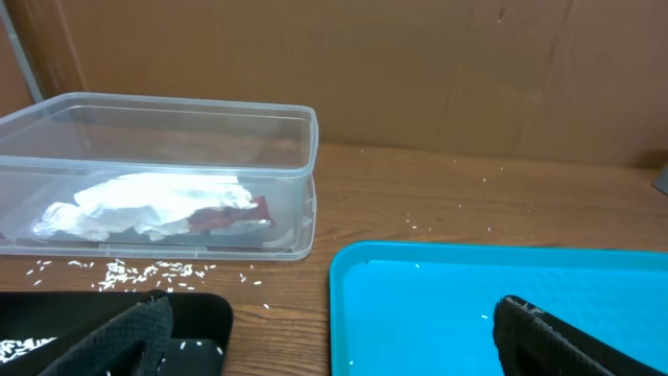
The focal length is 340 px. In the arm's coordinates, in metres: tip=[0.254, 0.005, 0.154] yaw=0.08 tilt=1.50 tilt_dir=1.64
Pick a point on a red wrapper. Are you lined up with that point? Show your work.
Red wrapper: pixel (224, 218)
Where the gripper would land if lowered vertically: below the image
Gap right in the image ≈ -0.095 m
Gap up in the image ≈ 0.204 m
Image right, in the arm's axes = (cos(yaw), sin(yaw)) = (cos(0.08), sin(0.08)) = (0.997, 0.080)
Image up, in the arm's axes = (-sin(yaw), cos(yaw)) = (-0.080, 0.997)
Move = gap right × image right + gap up × image up = -0.095 × (0.997, 0.080) + 0.204 × (-0.080, 0.997) = (-0.111, 0.196) m
Goal = tip + move = (0.254, 0.005) + (-0.111, 0.196) = (0.143, 0.201) m
Distance to move = √((-0.111)² + 0.196²) = 0.225 m
Lined up (within 0.02 m)? 0.225 ≥ 0.02, so no
